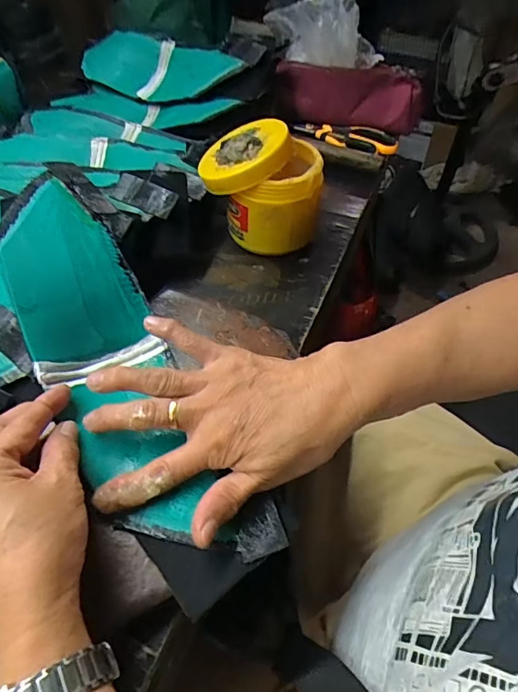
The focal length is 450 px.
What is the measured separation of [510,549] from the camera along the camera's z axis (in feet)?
0.663

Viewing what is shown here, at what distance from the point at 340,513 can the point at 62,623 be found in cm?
29.0

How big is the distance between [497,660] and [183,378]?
0.207 m

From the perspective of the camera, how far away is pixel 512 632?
17.4 cm

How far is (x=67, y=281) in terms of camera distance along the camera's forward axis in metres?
0.332

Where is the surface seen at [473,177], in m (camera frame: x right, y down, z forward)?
(0.828, -0.650, 1.756)

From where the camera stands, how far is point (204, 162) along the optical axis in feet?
1.458

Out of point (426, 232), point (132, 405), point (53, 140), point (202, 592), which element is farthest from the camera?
point (426, 232)

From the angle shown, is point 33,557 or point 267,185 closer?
point 33,557

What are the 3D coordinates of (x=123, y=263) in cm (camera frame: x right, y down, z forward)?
(-10.5, -6.4, 35.4)

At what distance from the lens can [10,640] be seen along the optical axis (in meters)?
0.196

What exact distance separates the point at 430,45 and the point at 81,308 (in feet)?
7.695

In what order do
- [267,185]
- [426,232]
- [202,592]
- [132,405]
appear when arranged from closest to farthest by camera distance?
1. [202,592]
2. [132,405]
3. [267,185]
4. [426,232]

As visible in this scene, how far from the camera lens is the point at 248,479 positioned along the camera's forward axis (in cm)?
27.2

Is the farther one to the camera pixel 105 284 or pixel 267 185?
pixel 267 185

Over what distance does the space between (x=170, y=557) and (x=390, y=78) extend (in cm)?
65.0

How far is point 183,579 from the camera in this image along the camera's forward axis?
25.9 cm

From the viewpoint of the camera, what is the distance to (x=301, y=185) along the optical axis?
417 millimetres

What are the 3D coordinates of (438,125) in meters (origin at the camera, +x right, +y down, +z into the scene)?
(0.692, -0.850, 1.752)

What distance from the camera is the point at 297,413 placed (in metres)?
0.270

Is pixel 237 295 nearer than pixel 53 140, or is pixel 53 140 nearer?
pixel 237 295

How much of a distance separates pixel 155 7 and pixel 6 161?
2.130m

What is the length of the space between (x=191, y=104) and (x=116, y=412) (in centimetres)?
49.4
